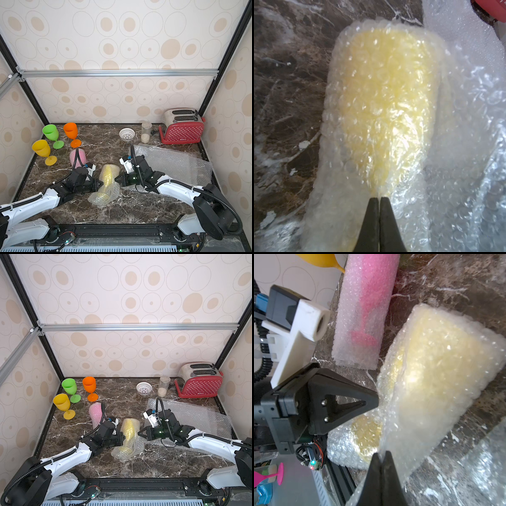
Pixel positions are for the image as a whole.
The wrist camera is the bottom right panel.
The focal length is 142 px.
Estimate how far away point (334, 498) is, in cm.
30.4
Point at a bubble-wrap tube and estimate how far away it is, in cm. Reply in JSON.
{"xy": [366, 303], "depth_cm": 24.0}
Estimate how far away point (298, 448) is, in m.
0.425
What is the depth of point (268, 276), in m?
0.447
